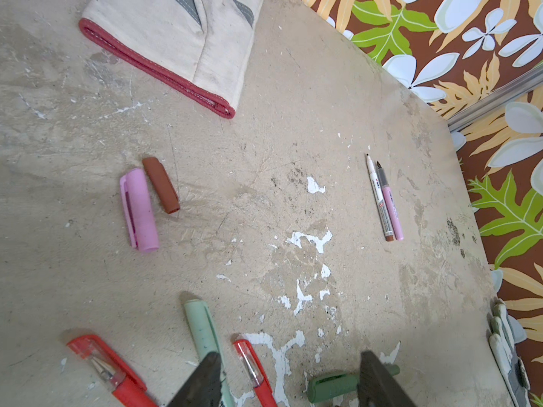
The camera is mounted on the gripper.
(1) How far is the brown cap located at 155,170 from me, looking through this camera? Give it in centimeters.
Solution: About 19.4 cm
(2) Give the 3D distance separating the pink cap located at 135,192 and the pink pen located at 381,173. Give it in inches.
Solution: About 13.6 in
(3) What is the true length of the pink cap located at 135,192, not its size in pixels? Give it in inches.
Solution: About 2.2 in
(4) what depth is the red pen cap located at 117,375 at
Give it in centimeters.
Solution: About 15.1 cm
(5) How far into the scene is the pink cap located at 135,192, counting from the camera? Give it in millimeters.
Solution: About 182 mm
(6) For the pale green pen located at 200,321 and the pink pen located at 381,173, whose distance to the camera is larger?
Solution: The pink pen
